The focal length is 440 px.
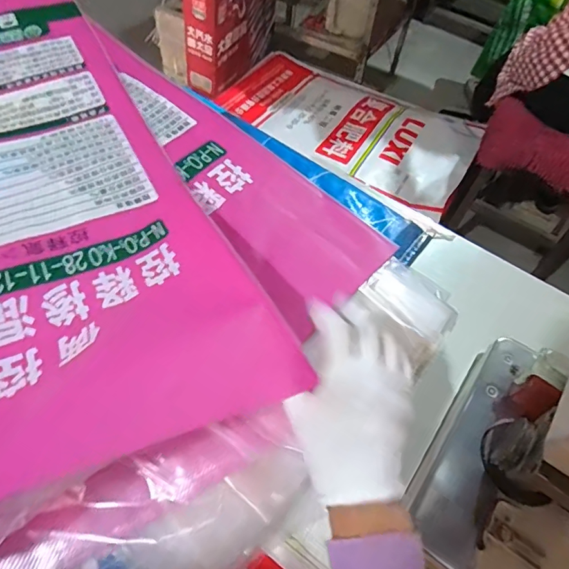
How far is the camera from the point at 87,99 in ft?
2.04

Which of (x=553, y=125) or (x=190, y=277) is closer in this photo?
(x=190, y=277)

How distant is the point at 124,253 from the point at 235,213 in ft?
0.45

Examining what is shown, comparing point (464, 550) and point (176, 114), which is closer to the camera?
point (464, 550)

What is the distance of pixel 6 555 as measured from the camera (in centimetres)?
34.2

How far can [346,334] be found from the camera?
0.34 meters

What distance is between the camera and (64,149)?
1.875ft

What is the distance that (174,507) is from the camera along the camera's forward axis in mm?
362

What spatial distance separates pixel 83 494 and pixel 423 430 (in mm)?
328

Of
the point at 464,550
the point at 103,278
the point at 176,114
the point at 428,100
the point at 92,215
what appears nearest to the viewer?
the point at 464,550

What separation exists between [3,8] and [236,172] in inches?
20.54

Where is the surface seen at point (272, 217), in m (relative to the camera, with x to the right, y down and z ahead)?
(-0.014, -0.080, 0.535)

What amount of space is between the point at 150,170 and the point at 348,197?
0.27m

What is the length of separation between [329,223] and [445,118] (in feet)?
3.72

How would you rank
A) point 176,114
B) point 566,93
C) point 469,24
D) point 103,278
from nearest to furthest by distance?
point 103,278, point 176,114, point 566,93, point 469,24

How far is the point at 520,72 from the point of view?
1.05 m

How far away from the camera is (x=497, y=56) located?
55.44 inches

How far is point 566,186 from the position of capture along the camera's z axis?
109.4cm

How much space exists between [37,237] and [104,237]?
0.233ft

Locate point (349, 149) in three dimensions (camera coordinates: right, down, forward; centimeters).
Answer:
(20.4, -42.1, 138.6)

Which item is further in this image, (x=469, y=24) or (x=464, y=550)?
(x=469, y=24)

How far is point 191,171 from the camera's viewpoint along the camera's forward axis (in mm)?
570

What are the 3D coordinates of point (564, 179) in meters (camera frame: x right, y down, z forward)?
(0.687, -0.256, 1.088)
